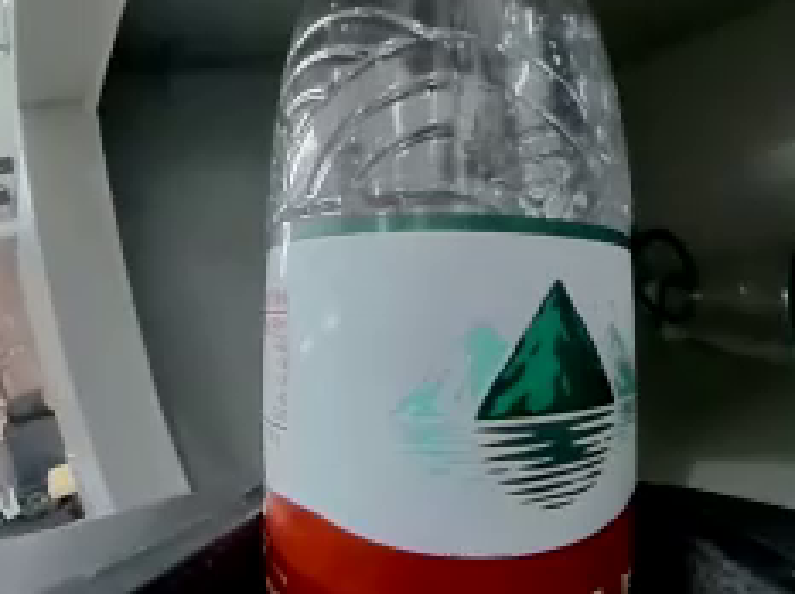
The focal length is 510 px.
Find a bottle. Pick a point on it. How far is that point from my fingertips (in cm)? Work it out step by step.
Where the fingertips would meet: pixel (421, 466), depth ~ 10.7 cm
Bottle: pixel (445, 349), depth ~ 6.8 cm
Ahead = object depth - fingertip depth = 6.8 - 10.7 = -3.9 cm
Right of the fingertips ~ 0.6 cm
Down from the fingertips ~ -3.6 cm
Straight-line distance = sqrt(ahead**2 + right**2 + down**2) = sqrt((-3.9)**2 + 0.6**2 + (-3.6)**2) = 5.3 cm
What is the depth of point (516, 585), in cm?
6.5
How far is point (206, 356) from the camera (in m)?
0.18
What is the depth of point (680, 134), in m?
0.37
